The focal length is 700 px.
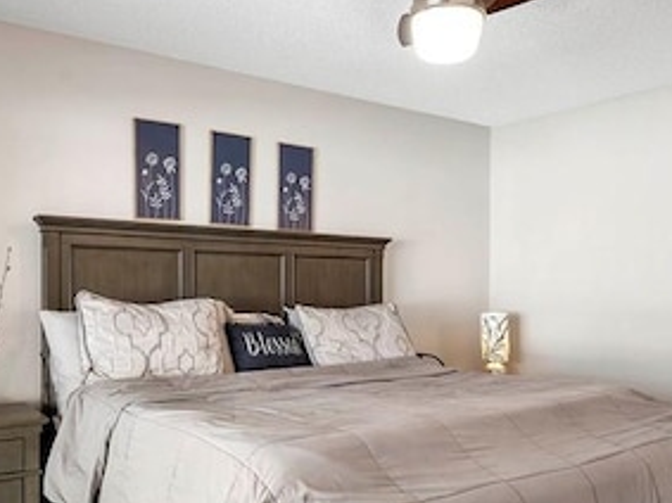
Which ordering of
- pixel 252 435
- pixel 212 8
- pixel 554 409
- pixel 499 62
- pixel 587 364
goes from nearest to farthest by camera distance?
1. pixel 252 435
2. pixel 554 409
3. pixel 212 8
4. pixel 499 62
5. pixel 587 364

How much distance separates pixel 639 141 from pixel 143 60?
2.96m

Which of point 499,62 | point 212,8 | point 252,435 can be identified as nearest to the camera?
point 252,435

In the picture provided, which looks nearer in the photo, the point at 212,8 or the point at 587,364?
the point at 212,8

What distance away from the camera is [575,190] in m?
4.73

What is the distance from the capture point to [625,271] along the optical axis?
4410mm

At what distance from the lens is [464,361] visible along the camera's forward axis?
5.08m

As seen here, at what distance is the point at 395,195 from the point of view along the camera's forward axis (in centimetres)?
478

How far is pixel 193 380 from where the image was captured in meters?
2.94

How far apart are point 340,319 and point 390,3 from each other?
1613mm

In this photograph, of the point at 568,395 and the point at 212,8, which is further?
the point at 212,8

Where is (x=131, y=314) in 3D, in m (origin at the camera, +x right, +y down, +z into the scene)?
(-0.92, 0.29, 3.14)

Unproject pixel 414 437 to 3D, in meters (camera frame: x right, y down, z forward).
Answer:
(0.22, 0.53, 1.94)

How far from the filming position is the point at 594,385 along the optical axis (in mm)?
2860

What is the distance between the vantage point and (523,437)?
2.13m

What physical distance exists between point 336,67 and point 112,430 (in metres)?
2.36

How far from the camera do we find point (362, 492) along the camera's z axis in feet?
5.43

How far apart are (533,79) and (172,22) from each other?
2.07 meters

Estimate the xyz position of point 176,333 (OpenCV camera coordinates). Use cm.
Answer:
(-73, 38, 319)

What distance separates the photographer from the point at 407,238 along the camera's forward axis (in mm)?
4825

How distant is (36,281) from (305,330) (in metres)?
1.35

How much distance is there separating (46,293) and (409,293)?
241 centimetres

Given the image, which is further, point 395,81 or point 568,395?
point 395,81
